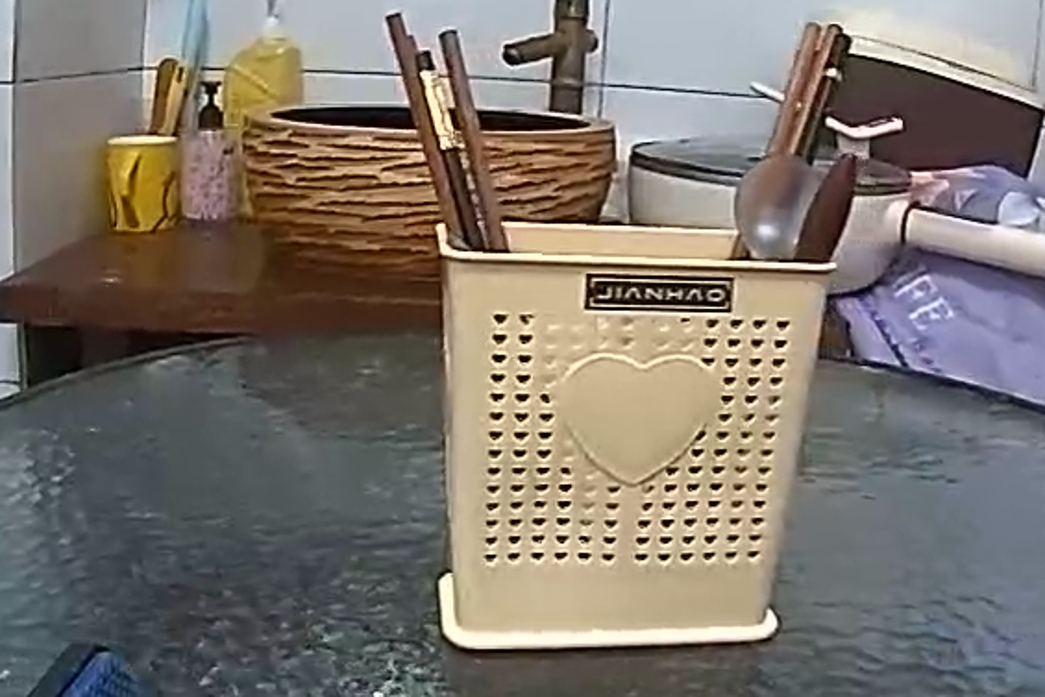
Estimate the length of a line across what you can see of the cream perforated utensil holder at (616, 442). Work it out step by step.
True size ≈ 13.3 cm
Opposite edges: (449, 435), (802, 437)
Size in the image = √((802 − 449)² + (437 − 435)²) = 353 px
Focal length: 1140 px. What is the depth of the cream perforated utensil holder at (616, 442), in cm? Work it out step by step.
Distance = focal length × true size / size in the image = 1140 × 13.3 / 353 = 43.0 cm
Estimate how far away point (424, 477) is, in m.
0.601
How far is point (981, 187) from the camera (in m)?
1.112
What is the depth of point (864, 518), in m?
0.583
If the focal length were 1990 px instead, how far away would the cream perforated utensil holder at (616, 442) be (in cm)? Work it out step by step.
Distance = focal length × true size / size in the image = 1990 × 13.3 / 353 = 75.0 cm
